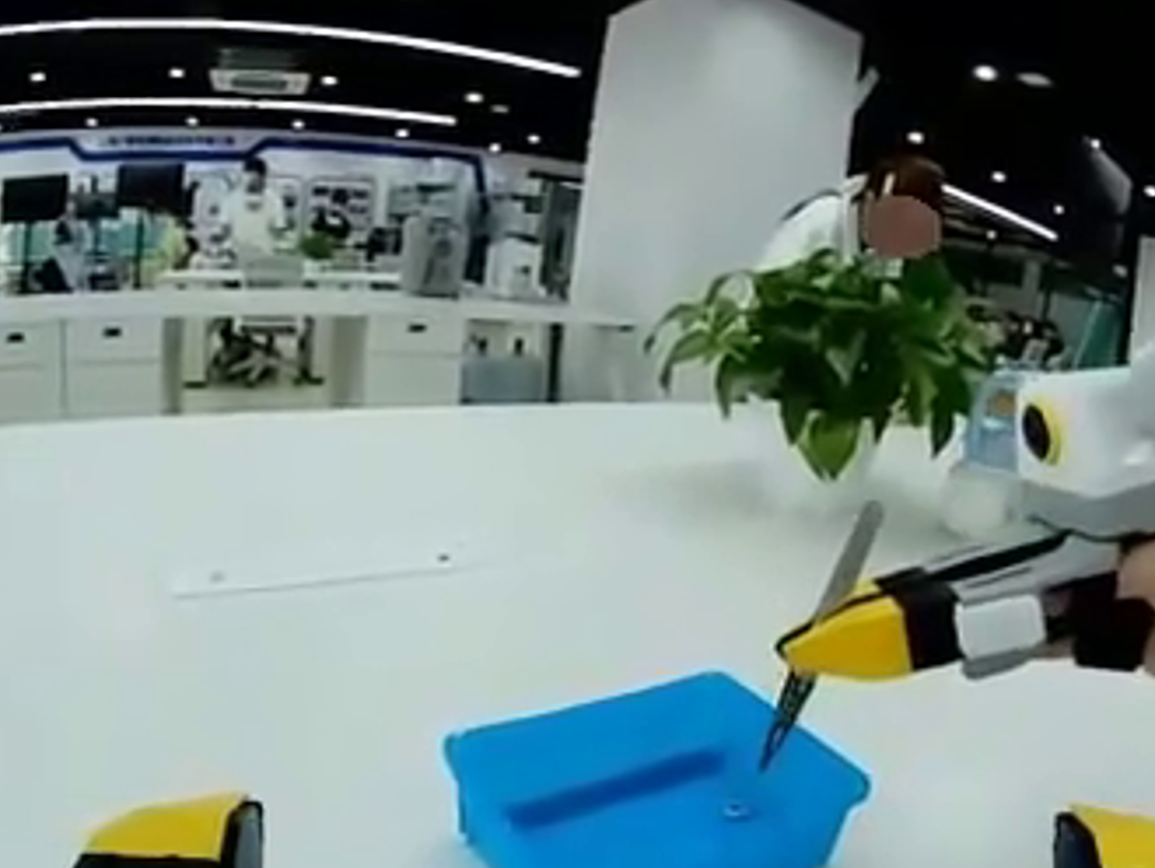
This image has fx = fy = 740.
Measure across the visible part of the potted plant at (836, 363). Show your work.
Actual span ≈ 32.1 cm
Edge pixels: (714, 393), (976, 330)
Apparent span = √((976 − 714)² + (393 − 330)²) = 269 px
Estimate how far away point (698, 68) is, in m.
3.010
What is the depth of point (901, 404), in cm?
80.7
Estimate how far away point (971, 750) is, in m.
0.423
